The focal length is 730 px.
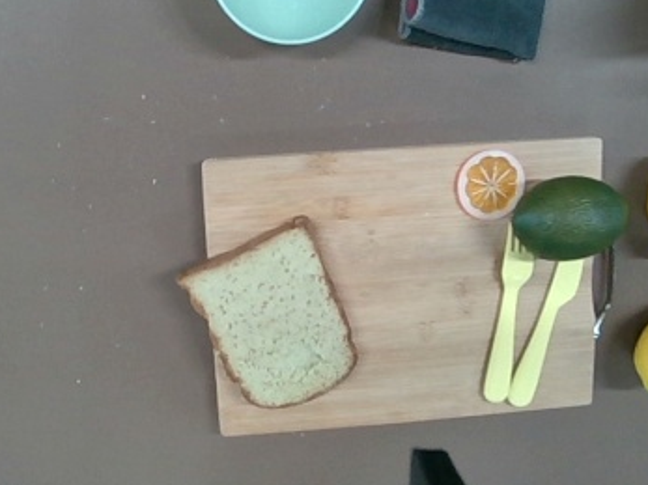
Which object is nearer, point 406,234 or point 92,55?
point 92,55

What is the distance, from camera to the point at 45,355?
594 mm

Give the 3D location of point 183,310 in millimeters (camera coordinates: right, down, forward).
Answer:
(-119, 57, 605)

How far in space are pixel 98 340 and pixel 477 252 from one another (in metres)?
0.325

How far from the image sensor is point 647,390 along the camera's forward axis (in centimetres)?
68.6

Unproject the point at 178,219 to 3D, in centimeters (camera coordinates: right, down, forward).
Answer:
(-12.0, -1.9, 58.6)

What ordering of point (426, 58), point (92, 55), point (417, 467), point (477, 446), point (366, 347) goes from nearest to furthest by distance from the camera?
1. point (417, 467)
2. point (92, 55)
3. point (426, 58)
4. point (366, 347)
5. point (477, 446)

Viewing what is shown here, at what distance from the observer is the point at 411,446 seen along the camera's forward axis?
0.664 metres

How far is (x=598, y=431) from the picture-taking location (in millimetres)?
688

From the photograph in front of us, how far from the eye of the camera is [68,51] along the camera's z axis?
540 millimetres

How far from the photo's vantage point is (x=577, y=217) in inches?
21.97

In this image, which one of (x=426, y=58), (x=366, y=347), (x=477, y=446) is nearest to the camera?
(x=426, y=58)

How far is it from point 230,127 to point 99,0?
0.141m

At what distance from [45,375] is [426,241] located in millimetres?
339

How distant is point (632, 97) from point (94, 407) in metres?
0.523

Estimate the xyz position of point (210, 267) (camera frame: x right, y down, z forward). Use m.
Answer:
(-0.091, 0.020, 0.570)

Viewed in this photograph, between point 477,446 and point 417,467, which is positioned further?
point 477,446

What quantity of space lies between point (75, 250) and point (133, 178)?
7.8cm

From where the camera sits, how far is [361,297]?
24.08 inches

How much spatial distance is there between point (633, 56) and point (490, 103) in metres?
0.125

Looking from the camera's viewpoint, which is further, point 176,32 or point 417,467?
point 176,32

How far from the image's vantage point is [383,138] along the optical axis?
59.6cm

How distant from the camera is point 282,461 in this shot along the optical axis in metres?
0.650
